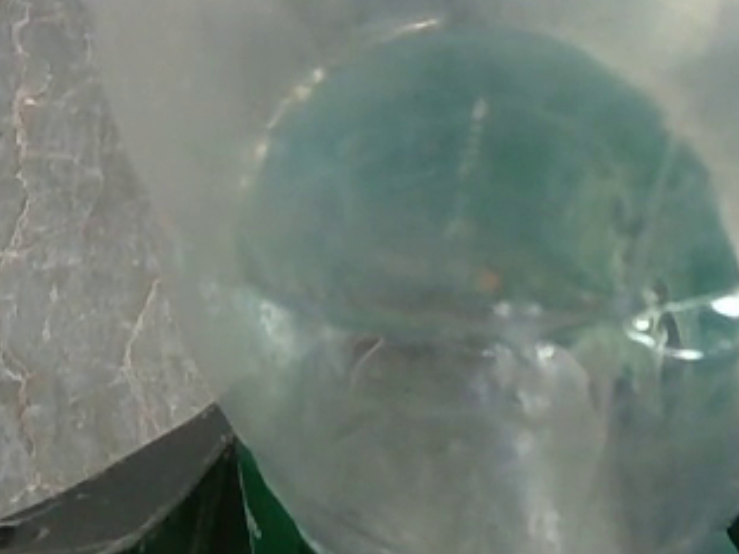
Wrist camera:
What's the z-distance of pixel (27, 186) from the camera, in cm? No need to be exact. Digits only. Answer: 50
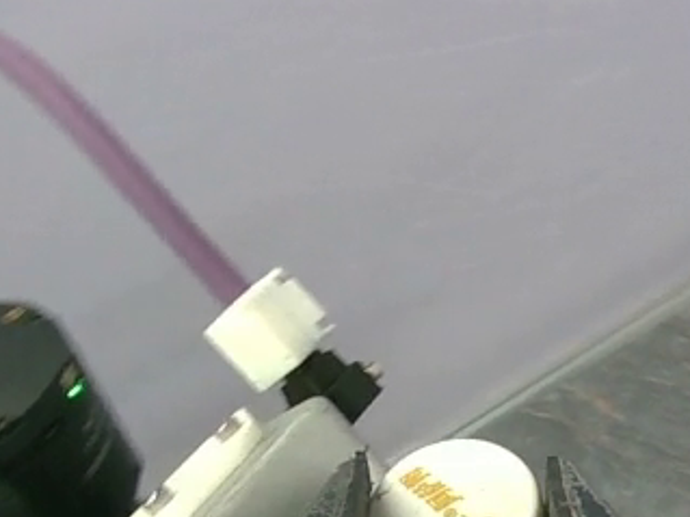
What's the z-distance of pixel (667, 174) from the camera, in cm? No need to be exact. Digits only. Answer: 77
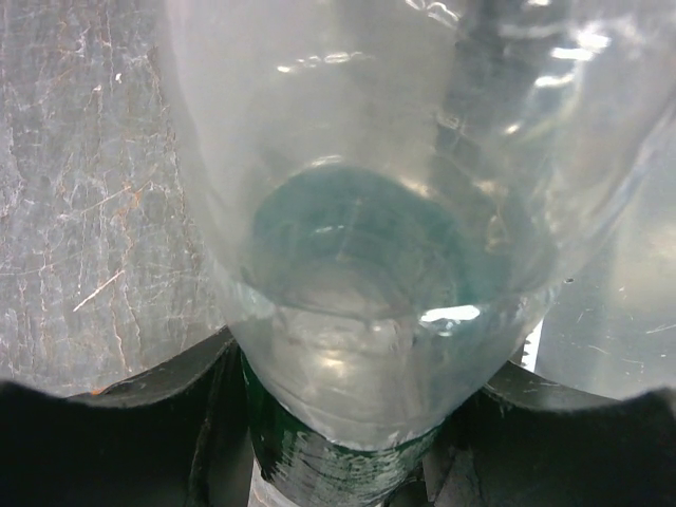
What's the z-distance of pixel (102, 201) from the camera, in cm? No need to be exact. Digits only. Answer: 44
